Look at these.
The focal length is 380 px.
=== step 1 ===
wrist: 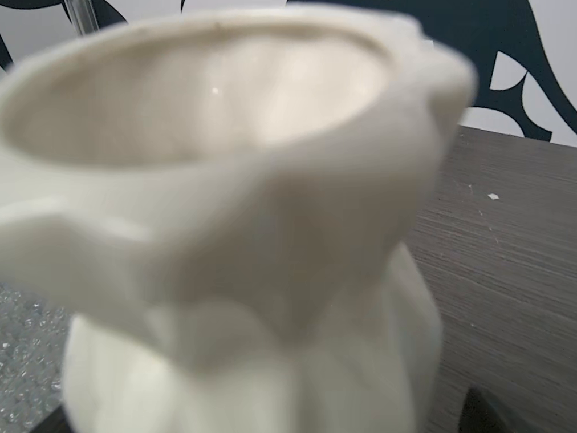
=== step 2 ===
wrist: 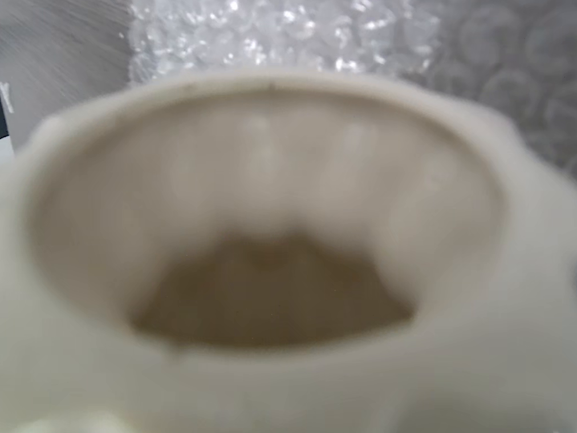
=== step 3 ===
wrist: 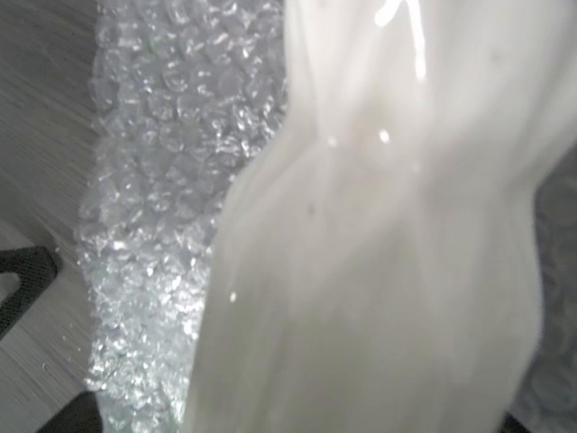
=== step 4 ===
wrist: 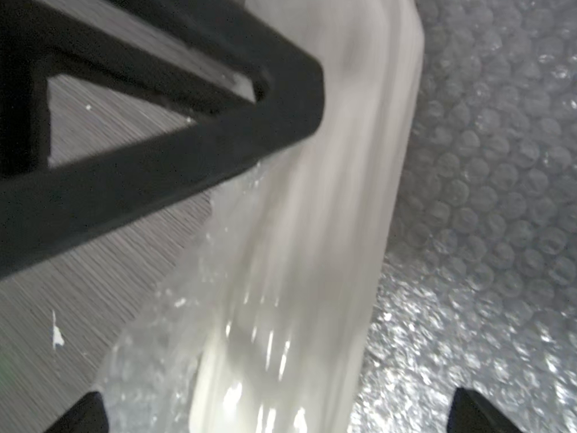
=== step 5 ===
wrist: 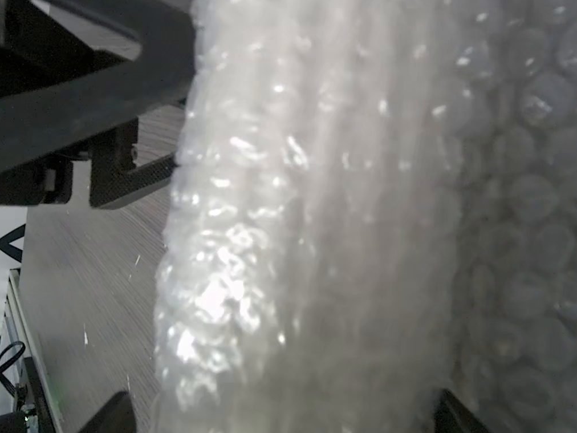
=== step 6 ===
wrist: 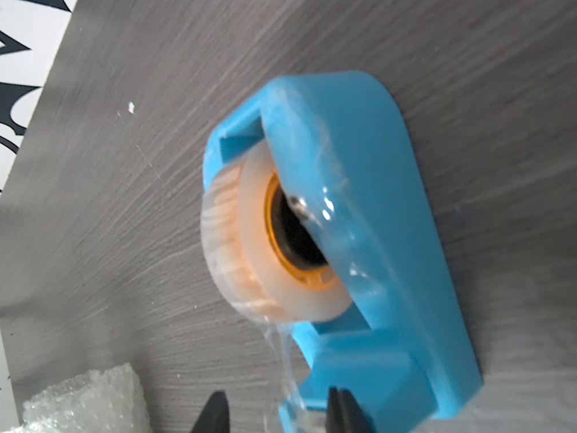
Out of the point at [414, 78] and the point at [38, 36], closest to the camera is the point at [414, 78].
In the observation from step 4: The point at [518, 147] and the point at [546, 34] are 40 mm apart.
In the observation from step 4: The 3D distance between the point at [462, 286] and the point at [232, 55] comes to 133 mm.
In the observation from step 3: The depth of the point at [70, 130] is 151 mm.
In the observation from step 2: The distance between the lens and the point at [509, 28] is 61 mm.
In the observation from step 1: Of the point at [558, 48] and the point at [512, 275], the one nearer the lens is the point at [512, 275].
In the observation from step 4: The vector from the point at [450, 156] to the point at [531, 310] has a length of 62 mm.
